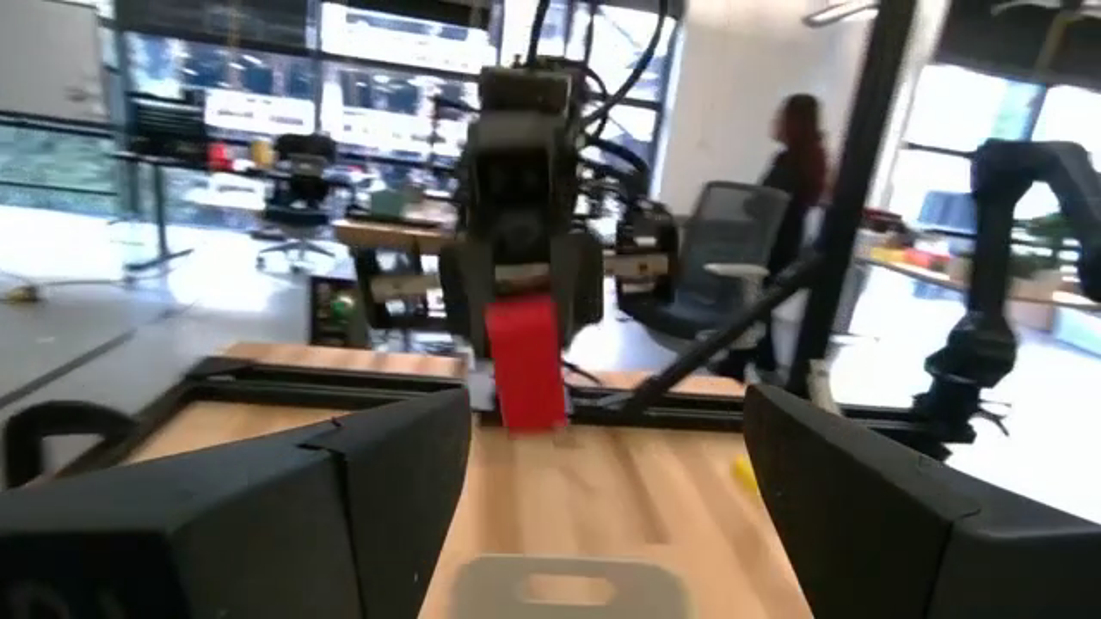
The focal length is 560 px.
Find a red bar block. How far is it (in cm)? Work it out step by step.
Pixel: (522, 318)
Endpoints: (519, 299), (534, 432)
Size in pixels = sqrt((534 - 519)^2 + (432 - 299)^2) = 134 px
Actual size: about 6.4 cm
Distance from the camera = focal length * actual size / size in pixels = 560 * 6.4 / 134 = 26.7 cm
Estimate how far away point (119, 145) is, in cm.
382.7
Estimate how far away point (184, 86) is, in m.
4.003
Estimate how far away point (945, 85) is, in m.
4.391
